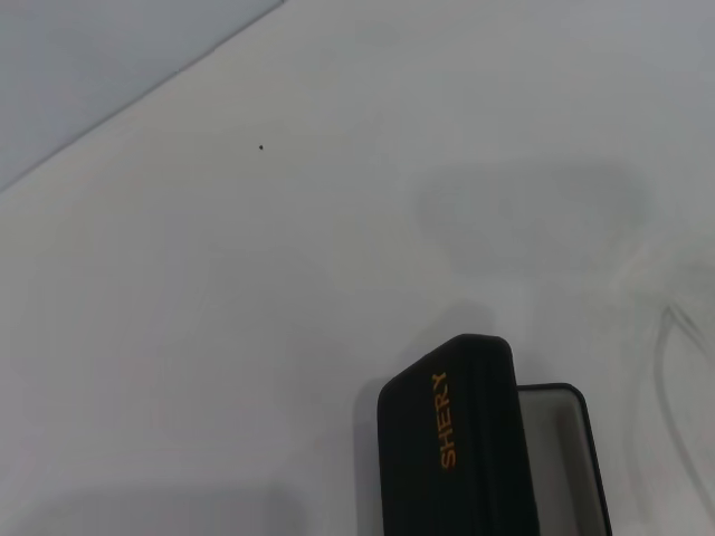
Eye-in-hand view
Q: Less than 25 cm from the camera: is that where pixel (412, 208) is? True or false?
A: false
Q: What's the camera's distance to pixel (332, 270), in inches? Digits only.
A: 12.2
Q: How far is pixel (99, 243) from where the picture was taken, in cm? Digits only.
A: 32.0
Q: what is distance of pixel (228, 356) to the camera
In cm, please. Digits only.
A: 29.2
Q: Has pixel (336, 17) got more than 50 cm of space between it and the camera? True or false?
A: false
